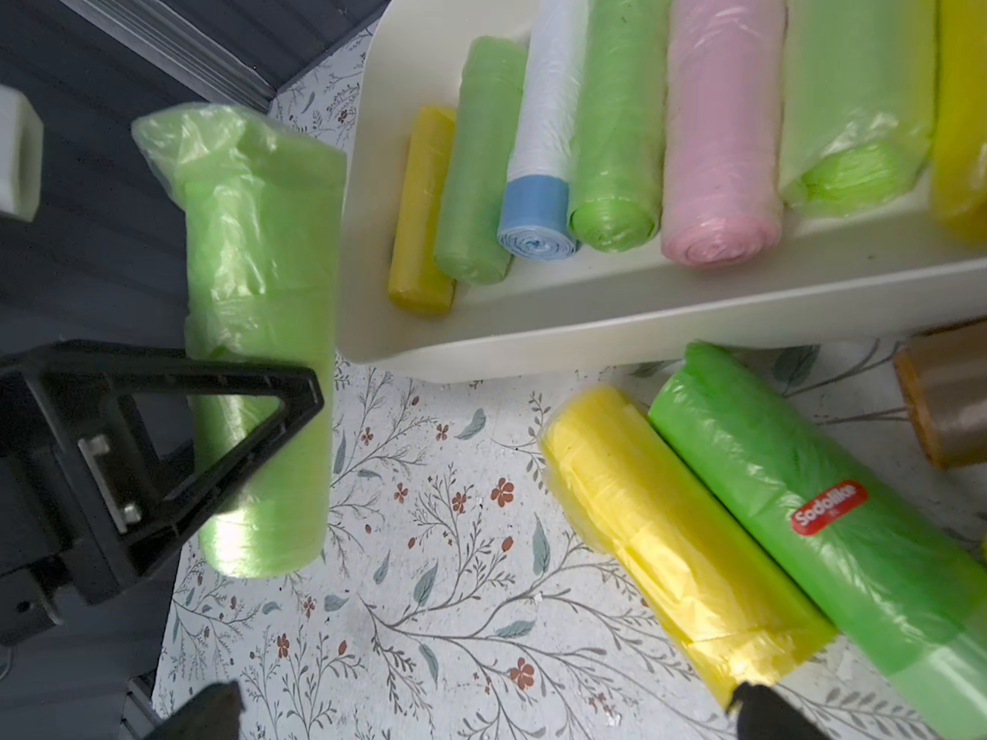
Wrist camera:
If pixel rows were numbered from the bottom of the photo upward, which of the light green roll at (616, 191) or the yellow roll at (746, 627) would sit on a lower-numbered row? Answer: the yellow roll
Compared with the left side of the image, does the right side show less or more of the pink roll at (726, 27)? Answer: more
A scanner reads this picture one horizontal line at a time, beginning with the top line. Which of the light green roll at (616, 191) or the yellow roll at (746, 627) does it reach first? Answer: the light green roll
